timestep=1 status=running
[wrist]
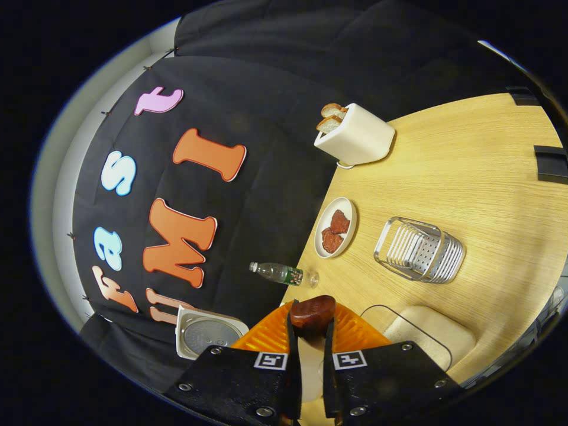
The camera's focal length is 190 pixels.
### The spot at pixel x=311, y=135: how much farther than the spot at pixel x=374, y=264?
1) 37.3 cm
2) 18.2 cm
1

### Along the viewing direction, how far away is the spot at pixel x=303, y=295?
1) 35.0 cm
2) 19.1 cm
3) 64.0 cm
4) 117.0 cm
3

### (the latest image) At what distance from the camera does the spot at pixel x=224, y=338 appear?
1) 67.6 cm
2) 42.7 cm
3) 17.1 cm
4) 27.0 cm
2

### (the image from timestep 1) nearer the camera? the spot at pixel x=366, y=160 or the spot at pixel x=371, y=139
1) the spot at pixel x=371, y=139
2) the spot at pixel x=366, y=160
1

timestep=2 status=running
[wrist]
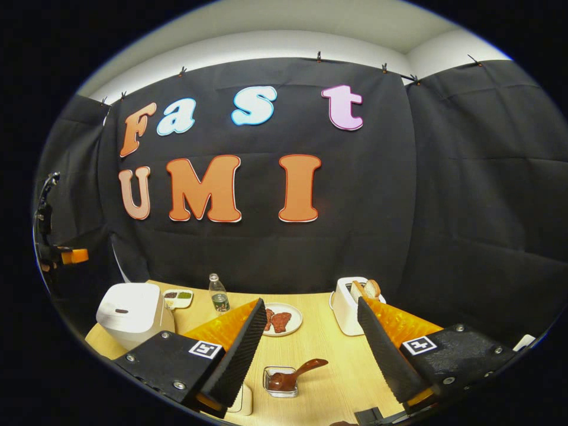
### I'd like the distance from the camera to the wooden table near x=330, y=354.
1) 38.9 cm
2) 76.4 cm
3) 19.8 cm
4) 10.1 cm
1

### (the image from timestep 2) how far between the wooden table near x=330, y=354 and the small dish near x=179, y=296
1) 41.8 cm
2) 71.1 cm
2

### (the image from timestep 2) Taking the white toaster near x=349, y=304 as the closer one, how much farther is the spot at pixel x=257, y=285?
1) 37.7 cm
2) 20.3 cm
1

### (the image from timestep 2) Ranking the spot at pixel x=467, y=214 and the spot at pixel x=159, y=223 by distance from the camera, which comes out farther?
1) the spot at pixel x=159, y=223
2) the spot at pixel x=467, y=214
1

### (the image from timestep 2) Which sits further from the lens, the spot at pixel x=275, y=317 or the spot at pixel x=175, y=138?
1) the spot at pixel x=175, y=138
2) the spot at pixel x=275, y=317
1

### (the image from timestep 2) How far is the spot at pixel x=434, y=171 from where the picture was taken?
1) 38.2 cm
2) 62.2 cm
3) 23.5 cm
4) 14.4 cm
2

